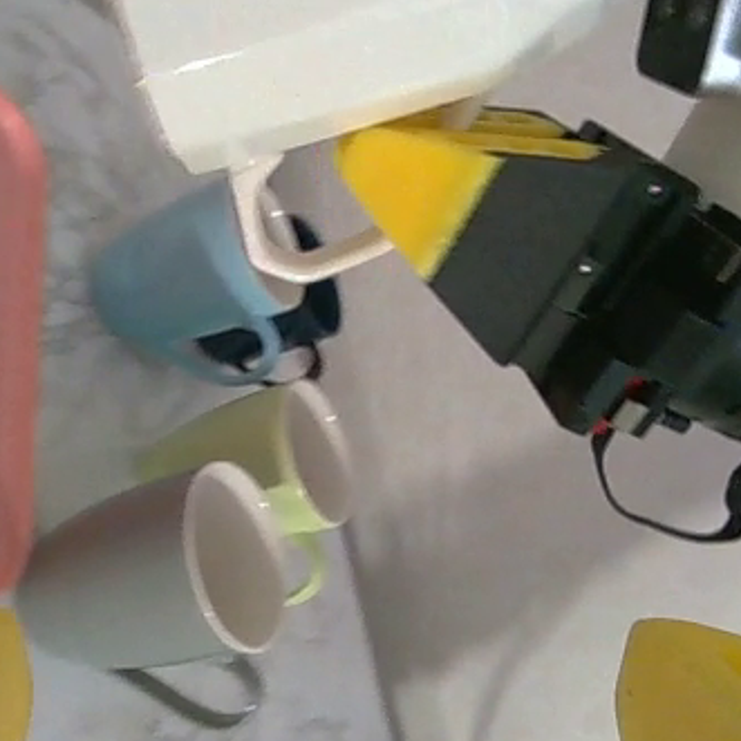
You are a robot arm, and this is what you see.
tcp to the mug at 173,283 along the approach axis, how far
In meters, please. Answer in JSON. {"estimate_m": 0.376}
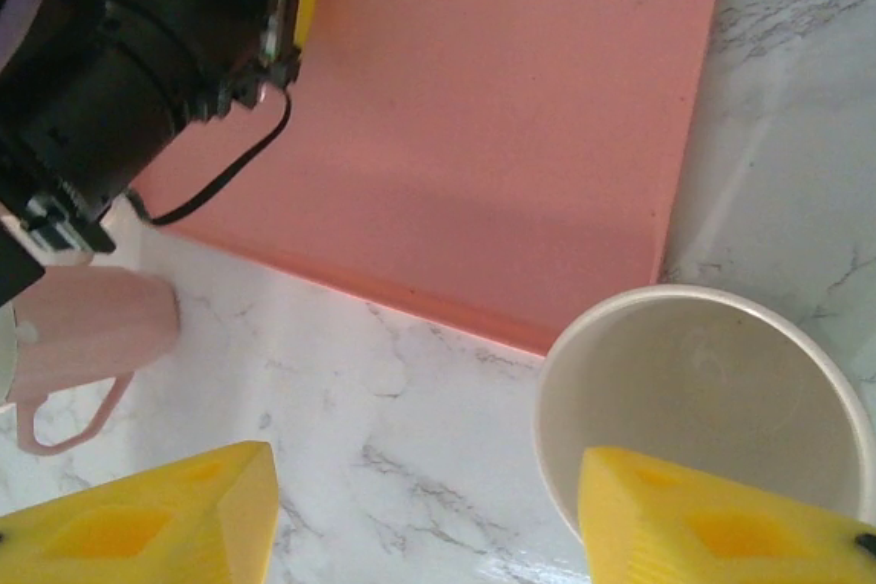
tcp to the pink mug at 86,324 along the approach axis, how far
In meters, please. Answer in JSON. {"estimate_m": 0.243}
